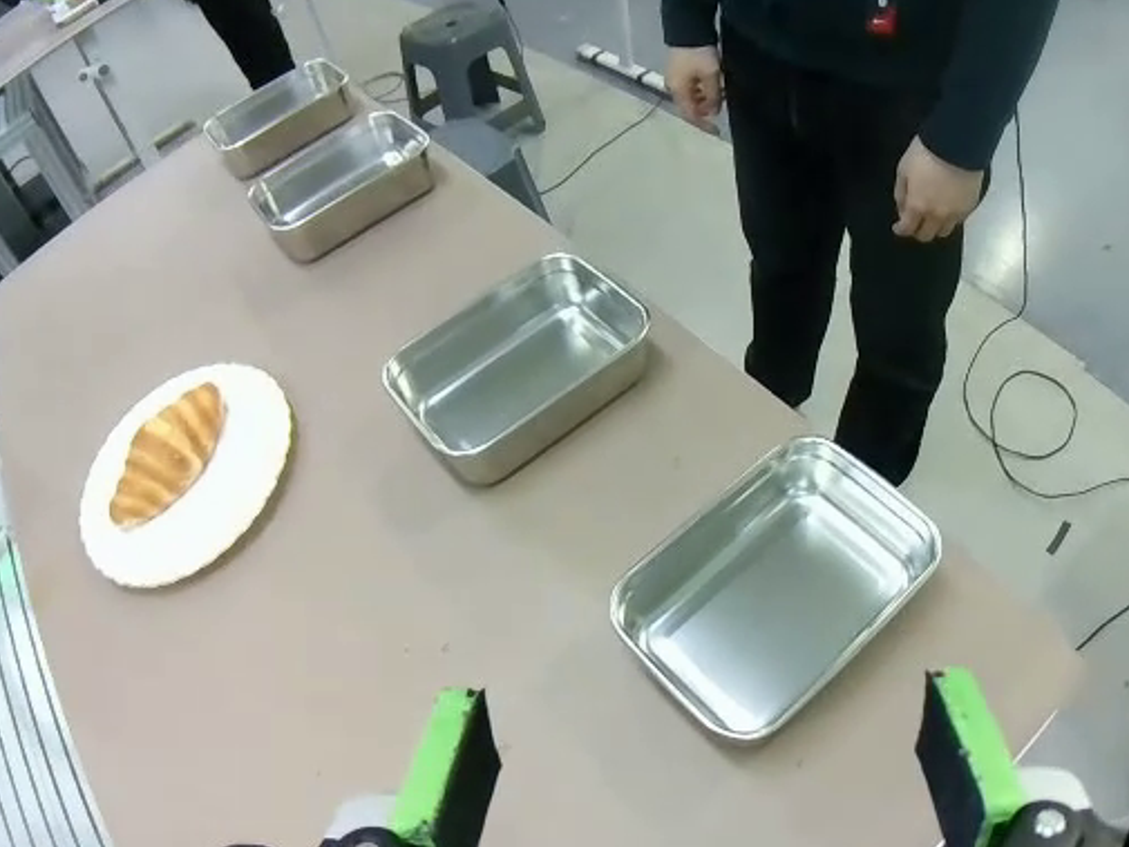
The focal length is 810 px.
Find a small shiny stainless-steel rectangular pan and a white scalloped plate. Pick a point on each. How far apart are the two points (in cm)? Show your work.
Small shiny stainless-steel rectangular pan: pixel (770, 591), depth ≈ 52.1 cm
White scalloped plate: pixel (159, 553), depth ≈ 56.0 cm
Offset across the image ≈ 47.4 cm
Depth offset = 56.0 − 52.1 = 3.9 cm
Distance = √(offset across the image² + depth offset²) = √(47.4² + 3.9²) = 47.6 cm
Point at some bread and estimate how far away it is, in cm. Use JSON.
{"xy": [175, 445], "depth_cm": 58.5}
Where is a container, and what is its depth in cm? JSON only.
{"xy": [374, 184], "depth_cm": 72.2}
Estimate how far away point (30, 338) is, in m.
0.753
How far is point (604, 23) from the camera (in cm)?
279.5
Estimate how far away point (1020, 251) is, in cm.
190.3
